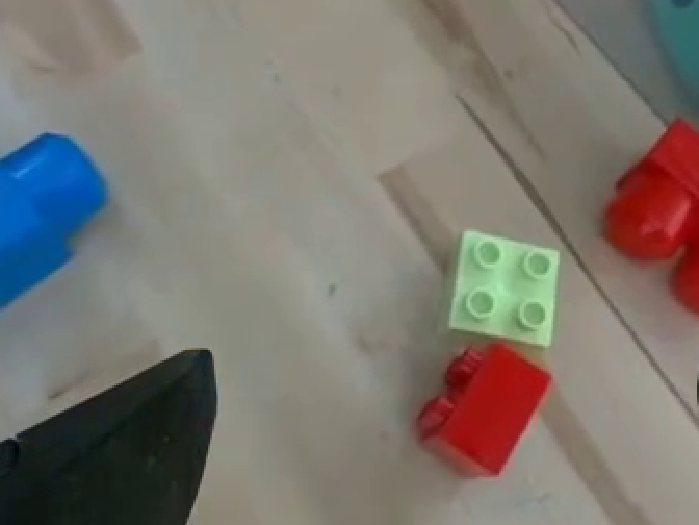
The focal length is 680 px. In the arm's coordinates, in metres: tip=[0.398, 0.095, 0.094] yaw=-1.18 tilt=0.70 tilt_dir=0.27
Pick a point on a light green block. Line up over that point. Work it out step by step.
Light green block: pixel (504, 296)
Where the gripper would land: (416, 439)
Gap right in the image ≈ 0.027 m
Gap up in the image ≈ 0.042 m
Image right, in the arm's axes = (cos(yaw), sin(yaw)) = (cos(-1.18), sin(-1.18)) = (0.381, -0.925)
Image up, in the arm's axes = (-sin(yaw), cos(yaw)) = (0.925, 0.381)
Move = gap right × image right + gap up × image up = 0.027 × (0.381, -0.925) + 0.042 × (0.925, 0.381) = (0.049, -0.009) m
Target = tip + move = (0.398, 0.095) + (0.049, -0.009) = (0.447, 0.086) m
Distance to move = √(0.049² + (-0.009)²) = 0.050 m
Lined up already (within 0.02 m)? 0.050 ≥ 0.02, so no
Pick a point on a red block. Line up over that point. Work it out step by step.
Red block: pixel (689, 203)
Where the gripper would land: (416, 439)
Gap right in the image ≈ 0.089 m
Gap up in the image ≈ 0.075 m
Image right, in the arm's axes = (cos(yaw), sin(yaw)) = (cos(-1.18), sin(-1.18)) = (0.381, -0.925)
Image up, in the arm's axes = (-sin(yaw), cos(yaw)) = (0.925, 0.381)
Move = gap right × image right + gap up × image up = 0.089 × (0.381, -0.925) + 0.075 × (0.925, 0.381) = (0.103, -0.054) m
Target = tip + move = (0.398, 0.095) + (0.103, -0.054) = (0.501, 0.041) m
Distance to move = √(0.103² + (-0.054)²) = 0.116 m
Lined up already (within 0.02 m)? 0.116 ≥ 0.02, so no
